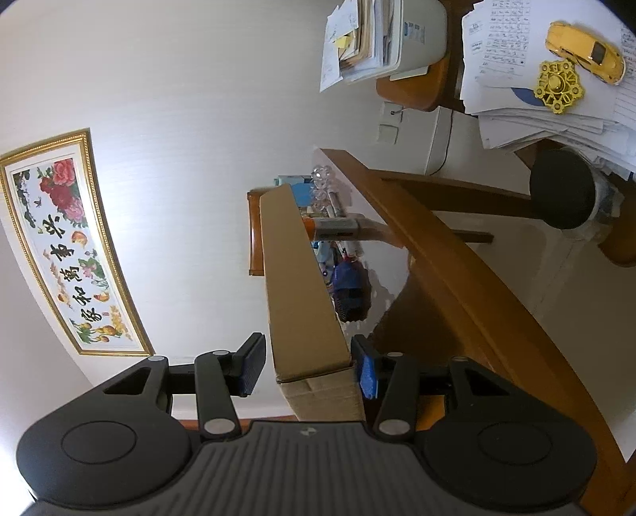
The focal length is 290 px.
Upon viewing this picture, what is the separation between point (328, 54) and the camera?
2.531ft

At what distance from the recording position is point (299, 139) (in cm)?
111.6

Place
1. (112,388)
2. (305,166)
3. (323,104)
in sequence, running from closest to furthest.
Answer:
(112,388) < (323,104) < (305,166)

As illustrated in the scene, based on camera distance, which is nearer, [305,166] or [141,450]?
[141,450]

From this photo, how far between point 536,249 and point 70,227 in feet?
6.663

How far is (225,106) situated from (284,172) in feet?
1.230

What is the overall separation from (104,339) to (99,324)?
16.3cm

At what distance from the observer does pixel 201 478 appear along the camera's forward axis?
0.041 m

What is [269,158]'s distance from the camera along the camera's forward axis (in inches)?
45.10

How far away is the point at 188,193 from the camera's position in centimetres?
117.5

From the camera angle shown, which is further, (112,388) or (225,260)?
(225,260)

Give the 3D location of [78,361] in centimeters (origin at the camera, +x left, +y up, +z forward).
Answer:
(176.3, -68.6, 171.5)

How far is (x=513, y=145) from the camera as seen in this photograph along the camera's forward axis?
0.349 m

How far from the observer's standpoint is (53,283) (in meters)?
1.270

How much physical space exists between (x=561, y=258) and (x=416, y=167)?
784 millimetres

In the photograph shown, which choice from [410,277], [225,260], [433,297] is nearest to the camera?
[433,297]

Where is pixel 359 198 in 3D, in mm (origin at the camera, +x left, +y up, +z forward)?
(-67, 97, 371)

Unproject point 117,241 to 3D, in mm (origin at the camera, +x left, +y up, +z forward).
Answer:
(927, 153, 1235)

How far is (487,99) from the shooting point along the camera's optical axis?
34.4cm

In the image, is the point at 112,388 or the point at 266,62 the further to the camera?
the point at 266,62

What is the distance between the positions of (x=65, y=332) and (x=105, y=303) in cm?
55.7

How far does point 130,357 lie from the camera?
1.743 m

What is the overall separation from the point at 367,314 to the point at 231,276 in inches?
47.82
